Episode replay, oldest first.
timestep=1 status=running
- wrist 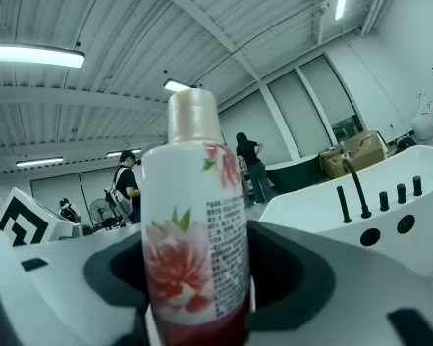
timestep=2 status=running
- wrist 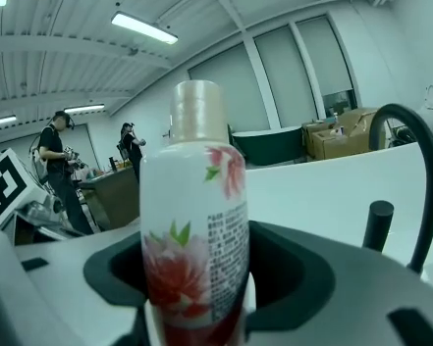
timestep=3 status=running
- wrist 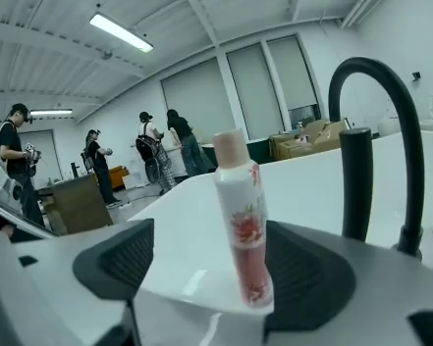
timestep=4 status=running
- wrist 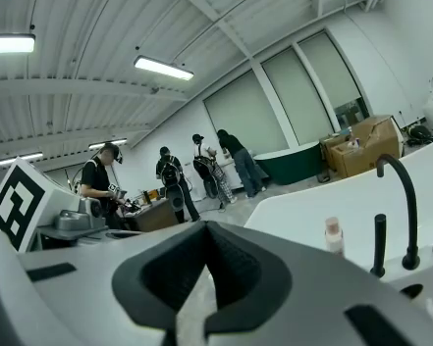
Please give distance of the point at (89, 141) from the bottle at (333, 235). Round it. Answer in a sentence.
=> That's roughly 19 ft.
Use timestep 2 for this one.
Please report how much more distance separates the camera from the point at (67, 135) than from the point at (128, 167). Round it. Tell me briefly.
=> Close to 7 ft.
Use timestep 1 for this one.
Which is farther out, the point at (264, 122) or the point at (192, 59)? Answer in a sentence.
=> The farther one is the point at (264, 122).
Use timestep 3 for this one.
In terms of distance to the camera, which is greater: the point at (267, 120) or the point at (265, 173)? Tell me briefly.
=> The point at (267, 120), by depth.
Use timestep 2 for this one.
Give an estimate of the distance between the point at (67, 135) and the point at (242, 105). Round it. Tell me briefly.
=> roughly 19 ft
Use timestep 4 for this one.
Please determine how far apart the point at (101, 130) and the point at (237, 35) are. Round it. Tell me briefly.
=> Looks like 14 ft.
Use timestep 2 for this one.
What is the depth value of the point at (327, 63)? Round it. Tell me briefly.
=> Estimated at 7 ft.
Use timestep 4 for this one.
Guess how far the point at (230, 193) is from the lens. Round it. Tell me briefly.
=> Maybe 10 ft.
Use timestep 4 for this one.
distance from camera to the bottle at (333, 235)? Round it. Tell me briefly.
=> Maybe 1 ft.
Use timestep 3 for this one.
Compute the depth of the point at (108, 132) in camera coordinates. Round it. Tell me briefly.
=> 13 ft, roughly.
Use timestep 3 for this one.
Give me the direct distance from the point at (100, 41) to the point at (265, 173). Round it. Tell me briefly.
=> About 11 ft, straight-line.
